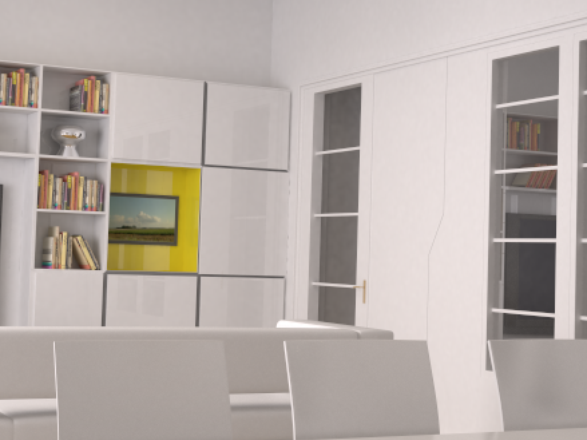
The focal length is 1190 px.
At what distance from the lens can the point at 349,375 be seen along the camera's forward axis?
3.41m

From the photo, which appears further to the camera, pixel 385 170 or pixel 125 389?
pixel 385 170

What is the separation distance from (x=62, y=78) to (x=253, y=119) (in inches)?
59.0

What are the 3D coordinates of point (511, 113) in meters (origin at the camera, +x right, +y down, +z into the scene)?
(1.28, -0.63, 6.98)

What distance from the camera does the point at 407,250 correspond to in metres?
7.81

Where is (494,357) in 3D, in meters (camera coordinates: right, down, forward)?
(0.61, 0.42, 3.63)

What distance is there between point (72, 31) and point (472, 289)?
12.3 feet

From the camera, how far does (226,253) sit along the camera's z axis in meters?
9.06

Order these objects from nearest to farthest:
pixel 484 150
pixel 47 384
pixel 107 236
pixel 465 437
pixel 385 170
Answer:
pixel 465 437
pixel 47 384
pixel 484 150
pixel 385 170
pixel 107 236

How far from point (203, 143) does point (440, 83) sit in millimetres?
2191

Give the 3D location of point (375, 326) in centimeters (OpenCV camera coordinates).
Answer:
(55, 73, 813)

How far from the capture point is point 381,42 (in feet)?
26.9

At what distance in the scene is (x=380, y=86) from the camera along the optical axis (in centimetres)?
818

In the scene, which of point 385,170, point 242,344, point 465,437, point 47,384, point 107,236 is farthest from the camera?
point 107,236

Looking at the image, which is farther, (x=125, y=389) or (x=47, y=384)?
(x=47, y=384)

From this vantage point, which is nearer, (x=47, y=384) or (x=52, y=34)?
(x=47, y=384)

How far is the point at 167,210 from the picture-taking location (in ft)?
30.0

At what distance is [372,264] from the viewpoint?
322 inches

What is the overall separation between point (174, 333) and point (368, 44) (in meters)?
4.09

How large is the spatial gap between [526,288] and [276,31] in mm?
3731

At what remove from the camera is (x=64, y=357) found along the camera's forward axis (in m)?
3.01

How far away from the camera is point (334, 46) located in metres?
8.78

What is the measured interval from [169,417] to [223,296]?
5.95 m
